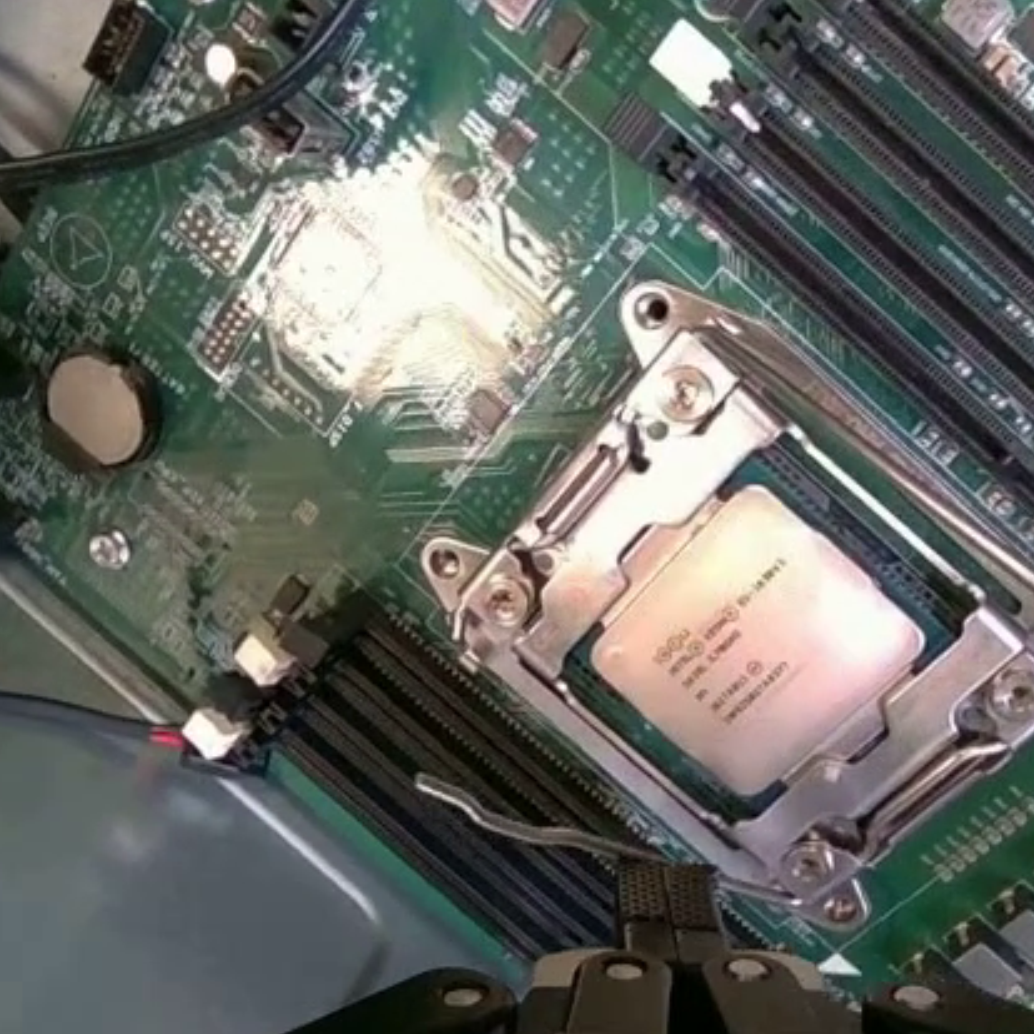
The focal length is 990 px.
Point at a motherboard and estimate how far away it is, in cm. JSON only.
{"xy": [283, 558], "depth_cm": 17.9}
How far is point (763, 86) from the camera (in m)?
0.13
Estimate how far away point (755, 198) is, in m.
0.14
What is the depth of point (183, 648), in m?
0.19
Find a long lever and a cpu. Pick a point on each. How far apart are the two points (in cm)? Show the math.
Long lever: pixel (1032, 585), depth ≈ 14.6 cm
Cpu: pixel (765, 640), depth ≈ 15.3 cm
Gap across the image ≈ 3.9 cm
Depth gap = 15.3 - 14.6 = 0.7 cm
Distance = √(gap across the image² + depth gap²) = √(3.9² + 0.7²) = 4.0 cm
